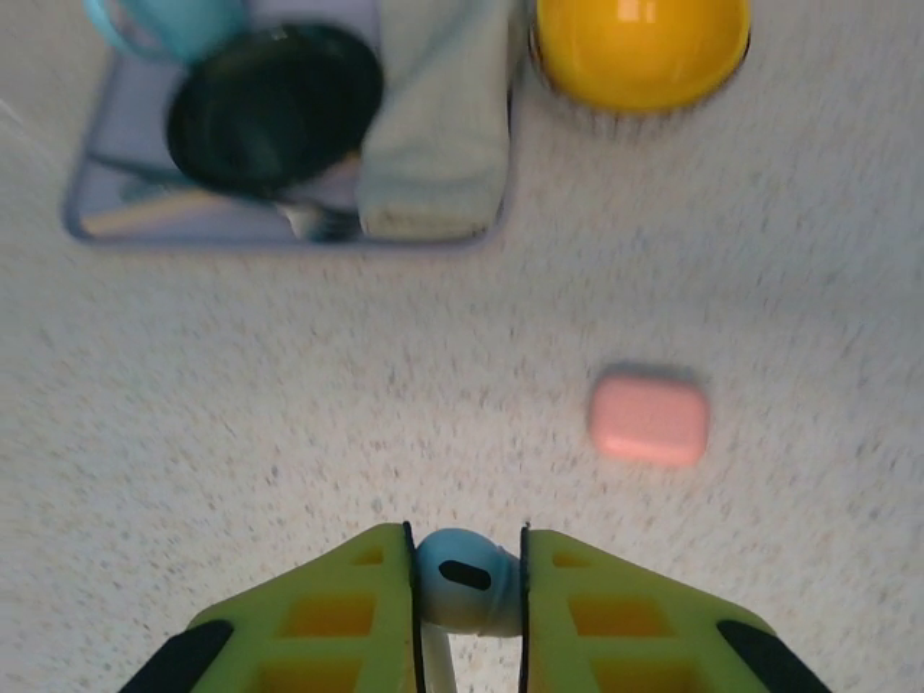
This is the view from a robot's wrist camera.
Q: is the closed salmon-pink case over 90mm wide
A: no
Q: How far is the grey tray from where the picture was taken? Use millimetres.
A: 384
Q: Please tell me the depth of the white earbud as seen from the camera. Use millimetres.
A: 78
